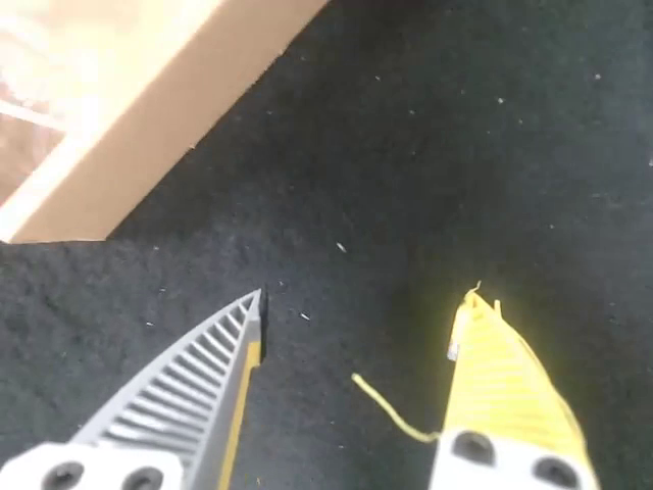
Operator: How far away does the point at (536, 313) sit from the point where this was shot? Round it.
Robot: Roughly 17 cm from the viewpoint.
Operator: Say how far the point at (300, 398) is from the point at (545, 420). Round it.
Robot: Best guess: 11 cm.
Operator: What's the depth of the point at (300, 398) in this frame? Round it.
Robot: Maybe 18 cm.
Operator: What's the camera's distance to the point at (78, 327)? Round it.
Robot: Its depth is about 19 cm.
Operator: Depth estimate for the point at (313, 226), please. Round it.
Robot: That's 18 cm.
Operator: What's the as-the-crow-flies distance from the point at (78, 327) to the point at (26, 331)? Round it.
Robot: Around 2 cm.
